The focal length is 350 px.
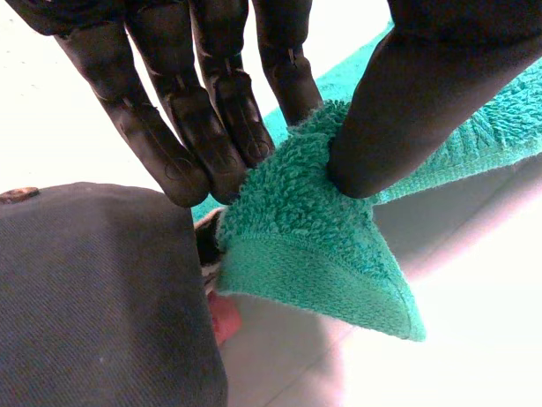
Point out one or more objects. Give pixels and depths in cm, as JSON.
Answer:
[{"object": "small pinkish scrap", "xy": [223, 315], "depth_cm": 20.0}]

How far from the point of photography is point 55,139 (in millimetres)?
550

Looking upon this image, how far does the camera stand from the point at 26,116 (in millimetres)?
521

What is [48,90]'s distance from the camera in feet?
1.72

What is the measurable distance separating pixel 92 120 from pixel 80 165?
0.260 feet

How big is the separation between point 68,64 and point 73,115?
3.01 inches

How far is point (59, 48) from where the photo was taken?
0.52 metres

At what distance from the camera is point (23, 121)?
1.706 feet

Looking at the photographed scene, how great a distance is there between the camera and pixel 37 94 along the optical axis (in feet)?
1.70

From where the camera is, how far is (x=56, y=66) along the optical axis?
52.1cm

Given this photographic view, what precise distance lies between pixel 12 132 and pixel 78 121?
9.2cm

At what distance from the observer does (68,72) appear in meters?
0.53

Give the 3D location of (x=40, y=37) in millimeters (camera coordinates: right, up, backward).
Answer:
(-334, 241, -500)

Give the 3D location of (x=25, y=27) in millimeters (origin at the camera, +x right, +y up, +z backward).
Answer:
(-347, 248, -486)

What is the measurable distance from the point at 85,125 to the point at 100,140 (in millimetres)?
33
